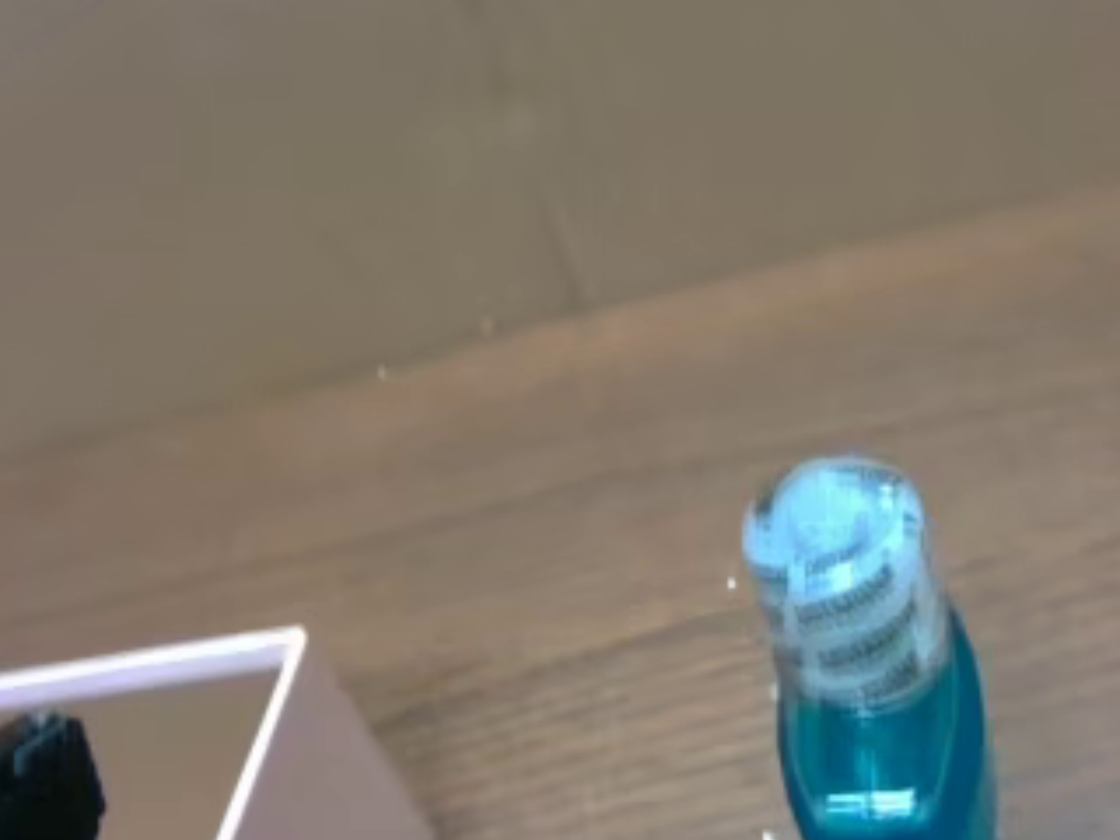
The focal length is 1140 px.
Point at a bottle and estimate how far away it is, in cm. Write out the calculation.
Pixel: (883, 715)
Opposite edges: (783, 758), (982, 716)
Apparent span = sqrt((982 - 783)**2 + (758 - 716)**2) = 203 px
Actual span ~ 3.8 cm
Depth = focal length * actual span / apparent span = 1140 * 3.8 / 203 = 21.3 cm
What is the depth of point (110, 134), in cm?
58.9
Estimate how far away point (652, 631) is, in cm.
42.5
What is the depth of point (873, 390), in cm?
50.5
